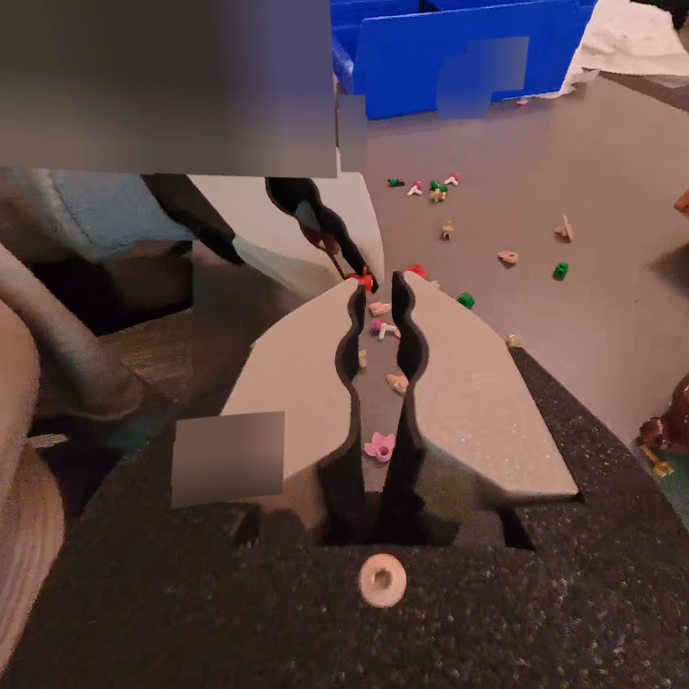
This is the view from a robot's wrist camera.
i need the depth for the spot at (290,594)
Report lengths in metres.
approx. 0.052 m
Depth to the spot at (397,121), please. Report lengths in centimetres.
approx. 43.4 cm
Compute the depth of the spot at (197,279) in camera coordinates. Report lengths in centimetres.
approx. 28.9 cm
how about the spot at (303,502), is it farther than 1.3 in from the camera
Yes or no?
yes
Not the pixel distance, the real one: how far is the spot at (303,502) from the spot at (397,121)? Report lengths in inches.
approx. 18.6 in
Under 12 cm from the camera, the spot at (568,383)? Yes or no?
no
